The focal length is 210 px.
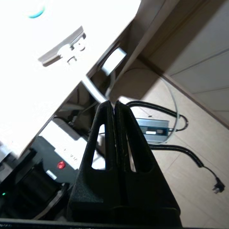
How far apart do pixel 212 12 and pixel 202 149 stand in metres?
0.730

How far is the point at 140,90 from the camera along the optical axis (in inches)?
40.46

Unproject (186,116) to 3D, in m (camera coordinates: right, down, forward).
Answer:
(0.350, 0.009, 1.050)

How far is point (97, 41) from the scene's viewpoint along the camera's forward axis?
202 millimetres

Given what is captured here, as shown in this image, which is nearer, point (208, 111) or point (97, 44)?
point (97, 44)

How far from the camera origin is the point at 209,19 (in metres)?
0.525

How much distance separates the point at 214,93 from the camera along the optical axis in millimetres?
863

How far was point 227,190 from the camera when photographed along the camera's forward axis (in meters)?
1.090

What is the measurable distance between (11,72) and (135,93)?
855mm

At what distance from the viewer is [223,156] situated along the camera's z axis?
42.41 inches

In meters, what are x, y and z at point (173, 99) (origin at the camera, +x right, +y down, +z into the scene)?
(0.287, -0.074, 1.039)

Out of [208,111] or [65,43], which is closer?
[65,43]

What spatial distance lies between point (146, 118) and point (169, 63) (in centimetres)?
27.9

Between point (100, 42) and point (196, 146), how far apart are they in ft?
3.220

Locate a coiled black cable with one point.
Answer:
(192,155)

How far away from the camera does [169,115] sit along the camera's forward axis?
1.037 meters

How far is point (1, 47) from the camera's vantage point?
19.4cm

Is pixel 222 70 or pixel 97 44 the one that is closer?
pixel 97 44

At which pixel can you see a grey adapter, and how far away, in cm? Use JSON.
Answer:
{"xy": [152, 126], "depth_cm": 100.3}
